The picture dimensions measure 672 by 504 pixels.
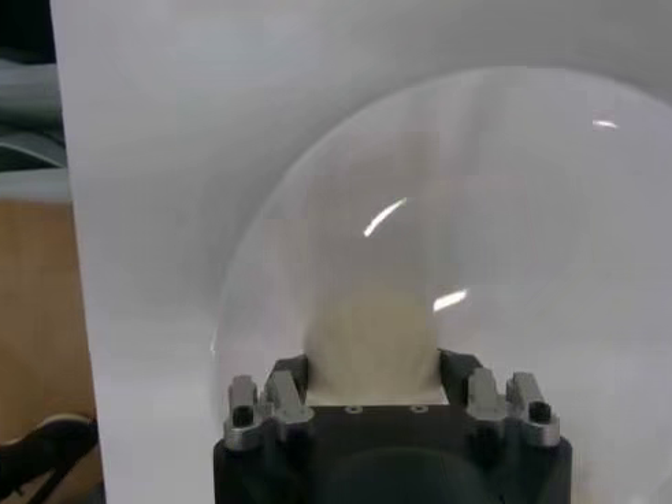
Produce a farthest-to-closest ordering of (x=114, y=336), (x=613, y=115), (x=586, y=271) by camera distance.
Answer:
1. (x=114, y=336)
2. (x=586, y=271)
3. (x=613, y=115)

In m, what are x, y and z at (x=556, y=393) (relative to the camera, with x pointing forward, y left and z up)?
(0.248, -0.125, -0.080)

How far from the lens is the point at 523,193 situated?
0.770 ft

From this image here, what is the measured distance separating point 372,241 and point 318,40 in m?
0.112

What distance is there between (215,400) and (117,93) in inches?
6.97

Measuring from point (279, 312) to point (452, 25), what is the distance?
0.178m

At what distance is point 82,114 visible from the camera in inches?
10.03

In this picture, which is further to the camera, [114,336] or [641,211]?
[114,336]

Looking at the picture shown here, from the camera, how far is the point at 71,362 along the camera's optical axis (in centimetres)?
103.3

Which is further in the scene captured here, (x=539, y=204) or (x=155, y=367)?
(x=155, y=367)

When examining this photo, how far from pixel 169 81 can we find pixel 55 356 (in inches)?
39.67

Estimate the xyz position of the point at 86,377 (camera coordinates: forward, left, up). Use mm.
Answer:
(1035, 565, -284)

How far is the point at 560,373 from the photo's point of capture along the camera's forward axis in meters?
0.247

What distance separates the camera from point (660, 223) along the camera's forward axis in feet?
0.758

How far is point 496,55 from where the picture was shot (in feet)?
0.783

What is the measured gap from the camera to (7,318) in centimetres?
103.2

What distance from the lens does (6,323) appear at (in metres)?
1.033
